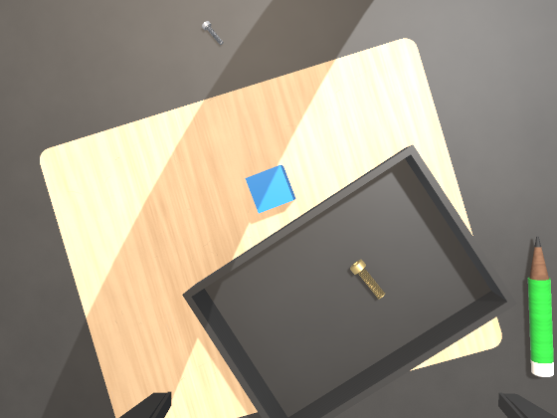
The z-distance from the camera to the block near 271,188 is 397mm.
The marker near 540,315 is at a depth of 398mm.
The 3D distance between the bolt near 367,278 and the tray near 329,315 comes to 46mm.
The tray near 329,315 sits 425mm from the camera.
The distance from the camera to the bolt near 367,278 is 410mm.
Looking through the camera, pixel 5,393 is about 462mm away.
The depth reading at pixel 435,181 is 373mm.
